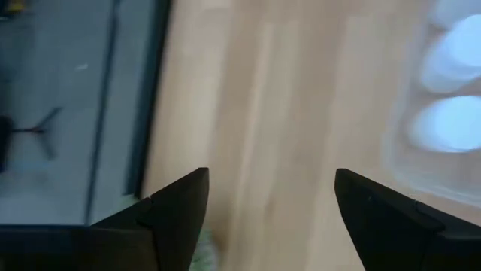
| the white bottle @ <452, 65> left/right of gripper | right |
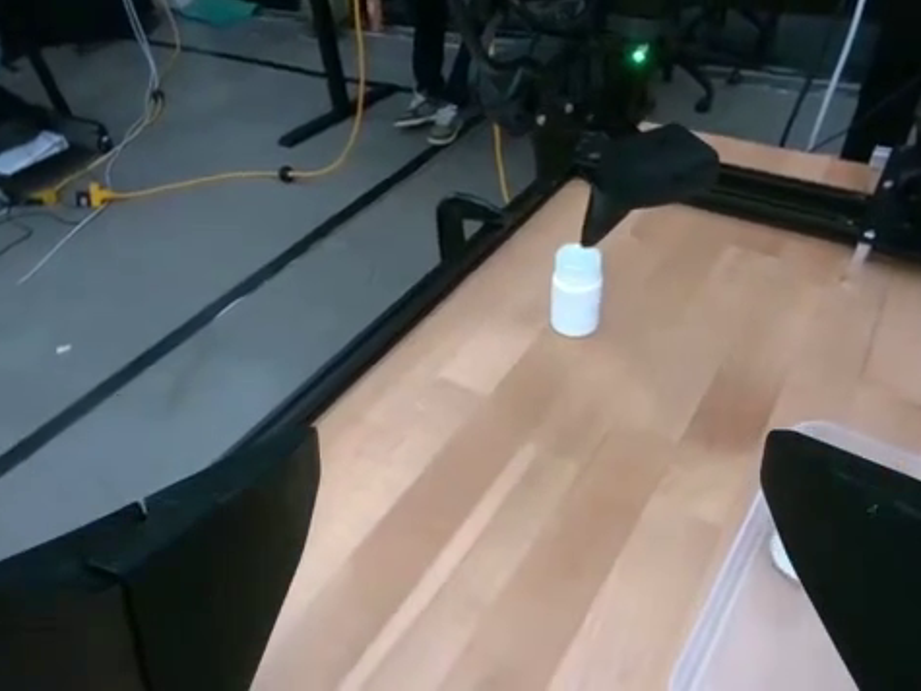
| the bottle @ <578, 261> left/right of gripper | right |
